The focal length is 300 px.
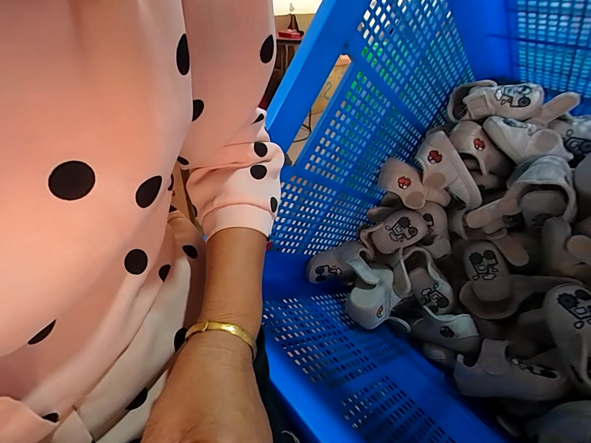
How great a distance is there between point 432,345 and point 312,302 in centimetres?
24.2

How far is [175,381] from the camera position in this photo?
0.607 feet

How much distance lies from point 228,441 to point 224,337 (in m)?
0.061

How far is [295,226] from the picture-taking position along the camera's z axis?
53.3 cm

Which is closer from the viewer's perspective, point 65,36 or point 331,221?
point 65,36

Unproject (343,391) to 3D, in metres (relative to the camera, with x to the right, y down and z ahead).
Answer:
(0.059, 0.208, 0.371)

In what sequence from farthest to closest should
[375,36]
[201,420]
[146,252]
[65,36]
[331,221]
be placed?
[331,221] → [375,36] → [146,252] → [201,420] → [65,36]

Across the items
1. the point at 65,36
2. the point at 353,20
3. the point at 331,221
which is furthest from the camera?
the point at 331,221

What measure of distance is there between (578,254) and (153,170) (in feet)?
1.967

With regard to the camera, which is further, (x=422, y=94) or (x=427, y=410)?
(x=422, y=94)

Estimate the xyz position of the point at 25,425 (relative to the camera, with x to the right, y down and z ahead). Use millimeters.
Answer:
(-137, 103, 154)

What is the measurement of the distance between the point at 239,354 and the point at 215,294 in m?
0.046

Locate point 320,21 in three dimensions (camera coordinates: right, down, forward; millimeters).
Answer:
(29, -235, 356)

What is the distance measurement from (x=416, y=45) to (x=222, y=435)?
21.63 inches

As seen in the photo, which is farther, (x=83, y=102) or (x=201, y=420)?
(x=201, y=420)

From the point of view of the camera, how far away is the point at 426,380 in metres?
0.497

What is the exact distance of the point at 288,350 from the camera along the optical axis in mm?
397

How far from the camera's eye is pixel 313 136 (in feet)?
1.459

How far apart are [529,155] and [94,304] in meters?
0.629

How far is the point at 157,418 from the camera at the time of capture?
17.4cm

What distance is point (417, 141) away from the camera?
2.031 feet

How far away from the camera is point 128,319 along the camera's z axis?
0.213 meters

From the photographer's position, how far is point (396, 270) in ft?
1.904
